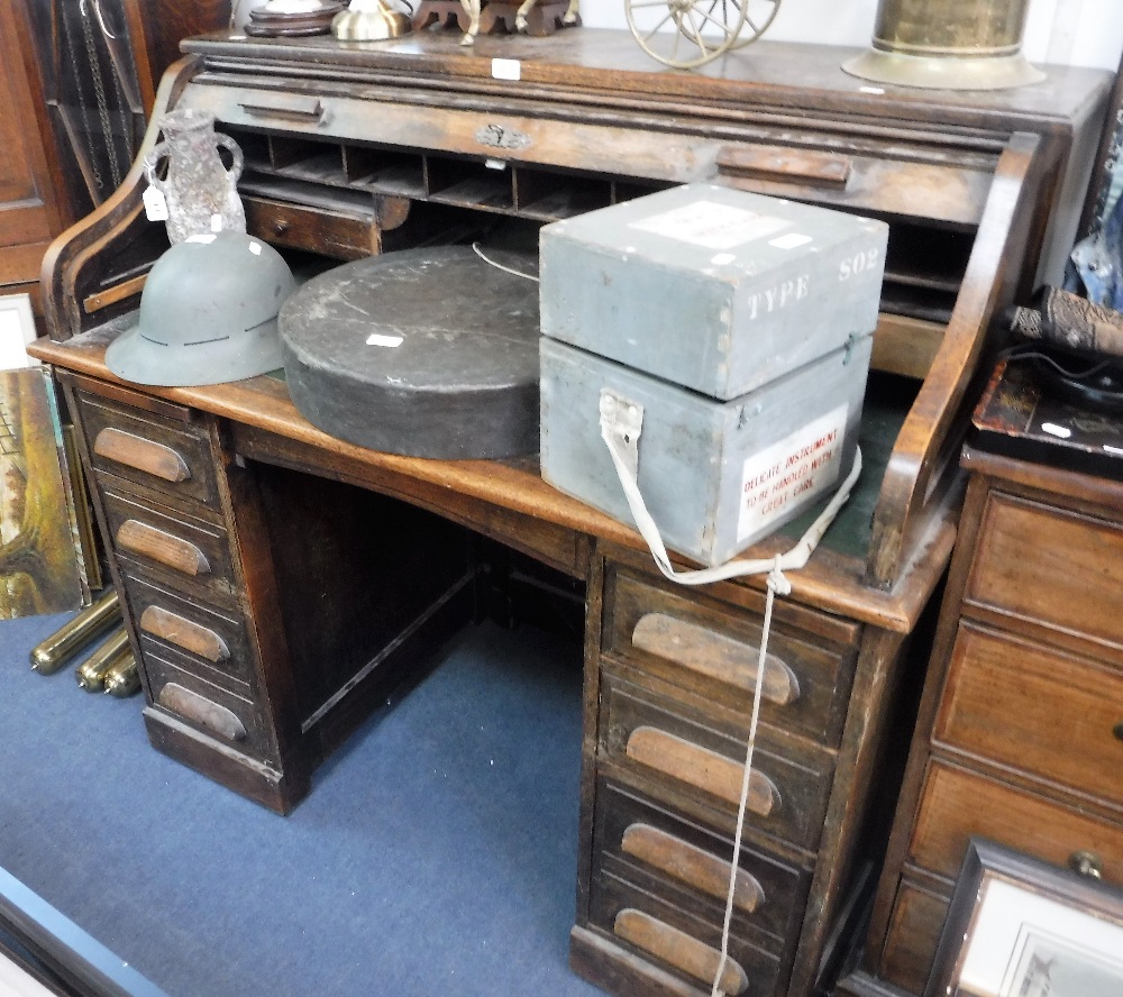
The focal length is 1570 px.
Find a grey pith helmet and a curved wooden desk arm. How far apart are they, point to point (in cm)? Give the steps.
Grey pith helmet: at (207, 314), depth ≈ 204.6 cm
Curved wooden desk arm: at (960, 355), depth ≈ 164.6 cm
Gap across the image ≈ 88.7 cm
Depth gap = 204.6 − 164.6 = 40.0 cm
Straight-line distance = √(gap across the image² + depth gap²) = √(88.7² + 40.0²) = 97.3 cm
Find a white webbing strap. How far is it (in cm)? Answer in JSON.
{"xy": [731, 566], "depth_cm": 164.6}
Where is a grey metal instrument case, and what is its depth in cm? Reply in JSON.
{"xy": [705, 359], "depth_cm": 154.0}
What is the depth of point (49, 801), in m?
2.586
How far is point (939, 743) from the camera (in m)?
1.857
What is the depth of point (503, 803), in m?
2.590
